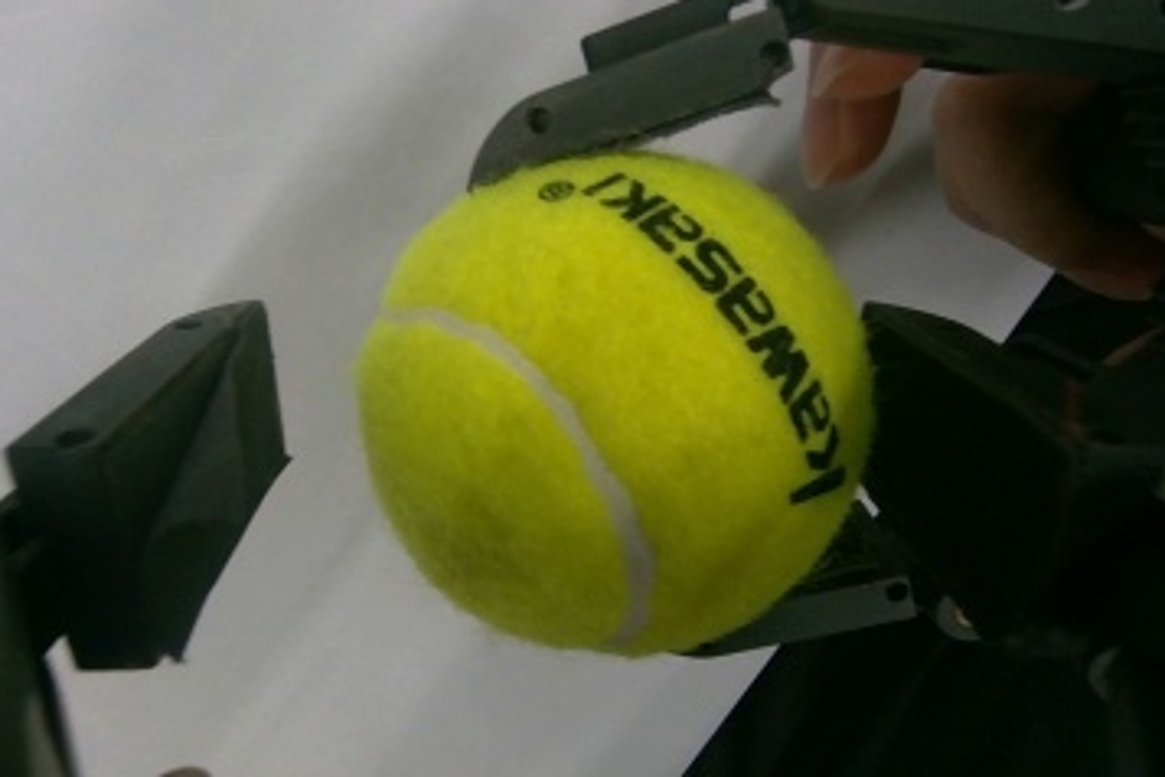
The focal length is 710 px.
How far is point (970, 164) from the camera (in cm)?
14.2
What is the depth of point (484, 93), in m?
0.173
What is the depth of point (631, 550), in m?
0.087
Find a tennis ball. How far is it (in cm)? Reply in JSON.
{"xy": [611, 370], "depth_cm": 8.3}
